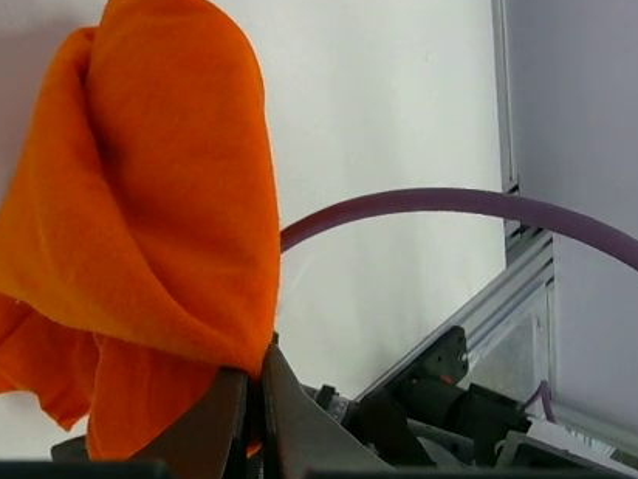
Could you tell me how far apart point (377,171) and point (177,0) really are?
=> 36.2 cm
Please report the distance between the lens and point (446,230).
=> 64.5 cm
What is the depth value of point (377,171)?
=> 54.9 cm
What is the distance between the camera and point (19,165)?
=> 32.7 cm
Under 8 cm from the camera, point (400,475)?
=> yes
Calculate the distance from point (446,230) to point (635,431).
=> 46.9 cm
